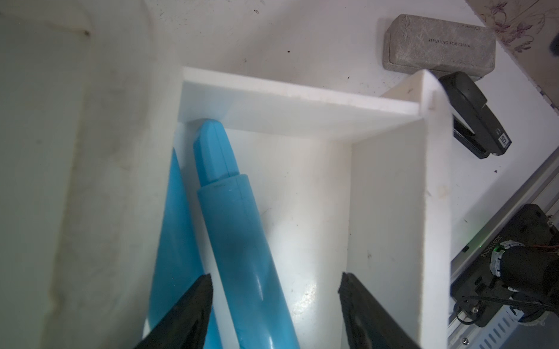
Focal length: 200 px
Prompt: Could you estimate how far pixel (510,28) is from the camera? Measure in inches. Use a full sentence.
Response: The distance from the camera to pixel (510,28) is 15.1 in.

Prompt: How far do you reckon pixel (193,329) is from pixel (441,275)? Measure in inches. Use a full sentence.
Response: The distance separating pixel (193,329) and pixel (441,275) is roughly 4.6 in.

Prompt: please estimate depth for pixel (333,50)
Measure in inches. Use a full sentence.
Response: Seen from the camera, pixel (333,50) lies at a depth of 12.8 in.

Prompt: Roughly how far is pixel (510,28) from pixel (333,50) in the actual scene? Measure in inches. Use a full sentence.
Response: The straight-line distance between pixel (510,28) and pixel (333,50) is 14.5 in.

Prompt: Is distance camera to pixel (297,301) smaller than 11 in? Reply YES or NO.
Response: YES

